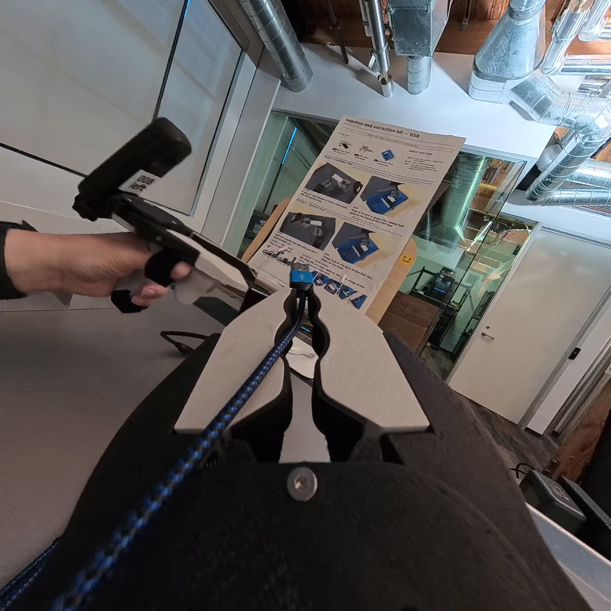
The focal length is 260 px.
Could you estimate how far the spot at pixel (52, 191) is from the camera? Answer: The spot at pixel (52, 191) sits about 216.4 centimeters away.
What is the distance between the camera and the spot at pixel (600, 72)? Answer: That's 173.8 centimeters.
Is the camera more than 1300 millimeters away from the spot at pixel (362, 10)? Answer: Yes
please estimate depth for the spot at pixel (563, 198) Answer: 267.9 centimeters.
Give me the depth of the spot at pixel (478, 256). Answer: Looks like 386.6 centimeters.
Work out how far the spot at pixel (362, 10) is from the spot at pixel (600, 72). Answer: Just about 181.0 centimeters.
